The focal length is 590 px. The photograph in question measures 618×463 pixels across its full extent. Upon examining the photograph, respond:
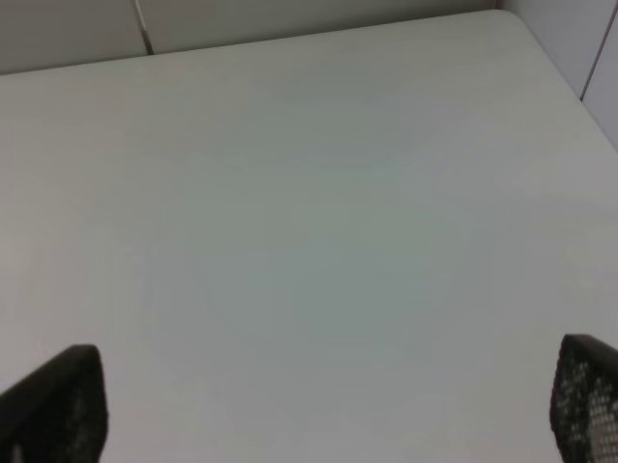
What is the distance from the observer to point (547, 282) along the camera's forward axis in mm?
445

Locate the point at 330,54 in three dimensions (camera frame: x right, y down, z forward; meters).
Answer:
(0.020, -0.195, 0.649)

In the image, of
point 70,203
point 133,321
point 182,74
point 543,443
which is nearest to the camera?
point 543,443

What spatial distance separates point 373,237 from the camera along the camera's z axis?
1.575 ft

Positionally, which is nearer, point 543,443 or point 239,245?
point 543,443

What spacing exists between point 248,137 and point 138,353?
0.781ft

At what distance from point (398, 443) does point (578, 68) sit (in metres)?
0.409

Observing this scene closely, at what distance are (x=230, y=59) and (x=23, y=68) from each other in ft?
0.739

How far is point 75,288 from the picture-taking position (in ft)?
1.508

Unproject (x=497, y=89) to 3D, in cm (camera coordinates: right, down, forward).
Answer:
(18.7, -14.4, 59.7)

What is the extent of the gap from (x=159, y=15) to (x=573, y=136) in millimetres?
434

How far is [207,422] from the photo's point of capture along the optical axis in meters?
0.387

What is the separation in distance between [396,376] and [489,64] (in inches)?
14.88

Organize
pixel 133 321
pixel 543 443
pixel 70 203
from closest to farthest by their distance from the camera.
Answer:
pixel 543 443 → pixel 133 321 → pixel 70 203

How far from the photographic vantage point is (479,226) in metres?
0.484

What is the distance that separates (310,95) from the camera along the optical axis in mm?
604

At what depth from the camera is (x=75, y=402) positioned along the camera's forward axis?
9.9 centimetres

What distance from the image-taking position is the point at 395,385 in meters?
0.397

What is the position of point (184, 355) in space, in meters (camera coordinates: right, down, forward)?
(-0.091, 0.088, 0.419)

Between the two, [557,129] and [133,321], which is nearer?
[133,321]

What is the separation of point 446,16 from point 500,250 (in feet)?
1.127

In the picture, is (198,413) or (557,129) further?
(557,129)

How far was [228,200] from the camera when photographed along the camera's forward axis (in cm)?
51.5
